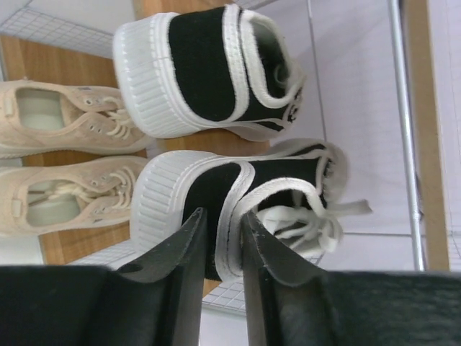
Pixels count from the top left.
In 'from the camera, the beige shoe at column 87, row 194 is on the ___ of the black-and-white shoe at column 197, row 71', which option is correct, left or right?
Left.
To switch this shot from landscape to portrait, suppose you rotate it a quarter turn to the left, counterclockwise. Would the beige shoe at column 87, row 194 then sit above or below the black-and-white shoe at column 197, row 71?
Below.
If a loop walks image rows from top to bottom, which of the beige shoe at column 87, row 194 or the black-and-white shoe at column 197, row 71 does it hit first?
The black-and-white shoe.
Is the claim 'the black-and-white shoe at column 197, row 71 is nearer the camera than the beige shoe at column 87, row 194' false?
No.
